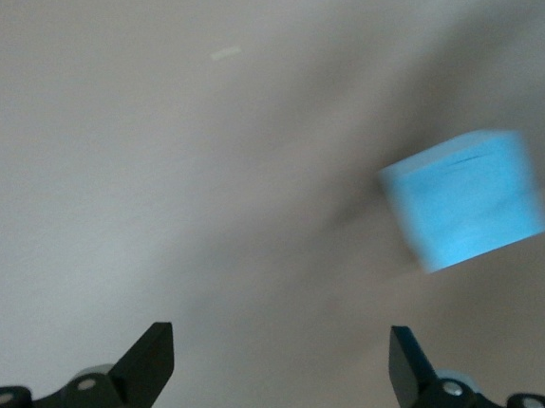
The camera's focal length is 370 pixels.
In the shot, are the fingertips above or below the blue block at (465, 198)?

Below.

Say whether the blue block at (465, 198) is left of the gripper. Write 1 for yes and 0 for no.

0

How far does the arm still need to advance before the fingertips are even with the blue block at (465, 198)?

4.4 centimetres.

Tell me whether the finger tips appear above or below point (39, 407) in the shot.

Above.

